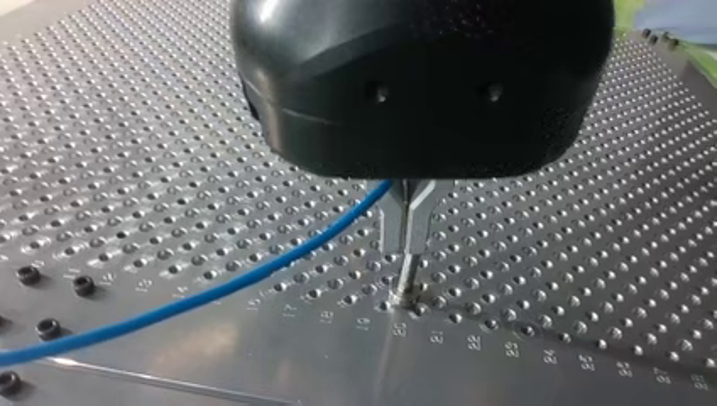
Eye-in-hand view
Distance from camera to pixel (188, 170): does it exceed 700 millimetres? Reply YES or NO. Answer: NO
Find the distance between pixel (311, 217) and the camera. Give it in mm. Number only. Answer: 340
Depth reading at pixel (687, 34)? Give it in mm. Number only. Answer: 808
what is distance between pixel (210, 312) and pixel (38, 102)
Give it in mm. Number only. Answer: 272
